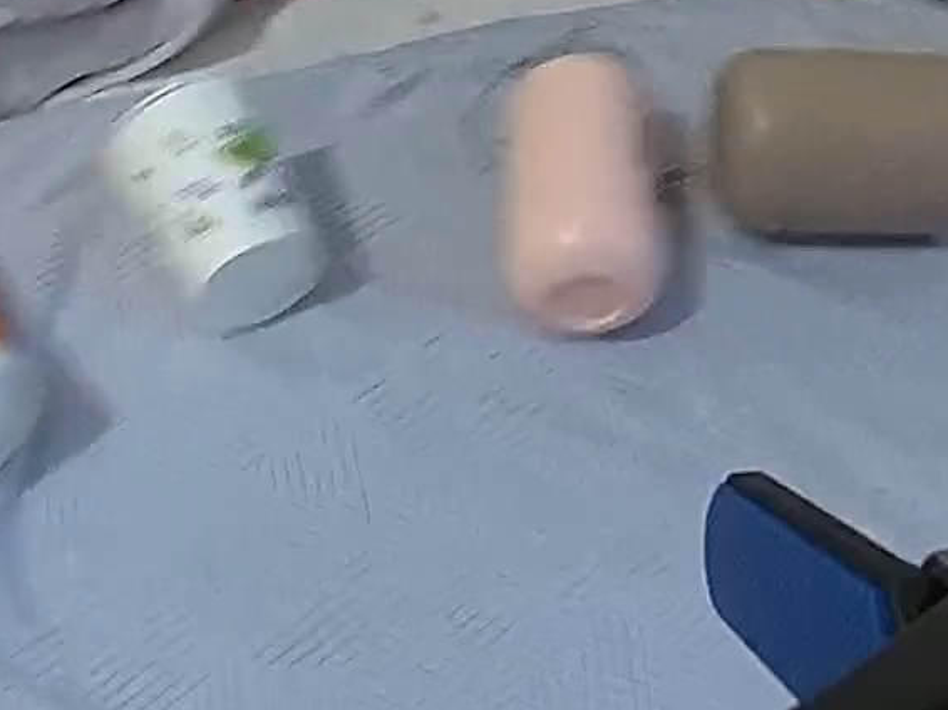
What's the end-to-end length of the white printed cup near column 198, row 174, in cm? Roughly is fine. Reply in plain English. Physically, the white printed cup near column 198, row 174 is about 10 cm in length.
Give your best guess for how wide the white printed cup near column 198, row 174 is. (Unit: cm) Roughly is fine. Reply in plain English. Measured across, the white printed cup near column 198, row 174 comes to 6 cm.
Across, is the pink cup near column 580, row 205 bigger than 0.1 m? No.
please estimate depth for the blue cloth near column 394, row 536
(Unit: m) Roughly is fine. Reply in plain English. Seen from the camera, the blue cloth near column 394, row 536 lies at a depth of 0.41 m.
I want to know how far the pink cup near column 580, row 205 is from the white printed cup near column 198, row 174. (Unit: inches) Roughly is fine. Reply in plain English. The distance separating the pink cup near column 580, row 205 and the white printed cup near column 198, row 174 is roughly 6 in.
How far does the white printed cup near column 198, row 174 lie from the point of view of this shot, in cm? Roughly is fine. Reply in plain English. Relative to the camera, the white printed cup near column 198, row 174 sits at a depth of 46 cm.
